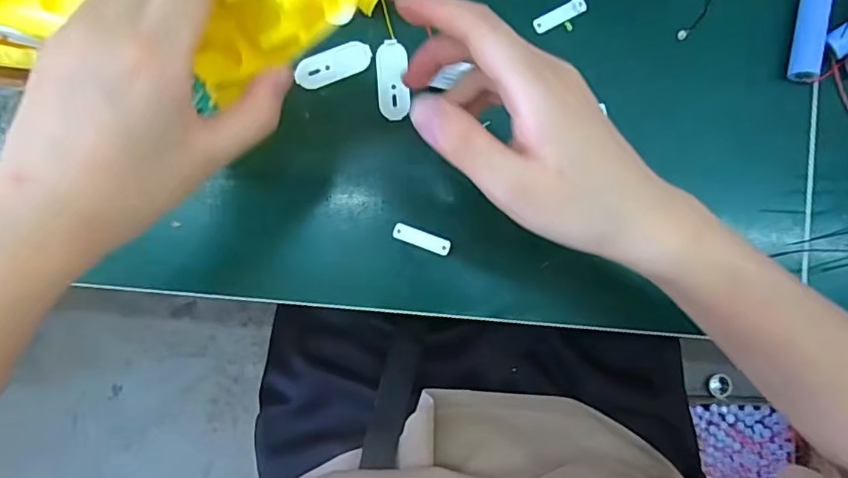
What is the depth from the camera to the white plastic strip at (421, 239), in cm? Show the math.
Opposite edges: (393, 229), (450, 250)
Physical size across the line of sight: about 3.9 cm
Size in pixels = sqrt((450 - 393)^2 + (250 - 229)^2) = 61 px
Focal length: about 550 px
Depth = focal length * physical size / size in pixels = 550 * 3.9 / 61 = 35.2 cm
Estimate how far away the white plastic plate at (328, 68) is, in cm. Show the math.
Opposite edges: (294, 80), (371, 51)
Physical size across the line of sight: about 5.3 cm
Size in pixels = sqrt((371 - 294)^2 + (80 - 51)^2) = 82 px
Depth = focal length * physical size / size in pixels = 550 * 5.3 / 82 = 35.5 cm
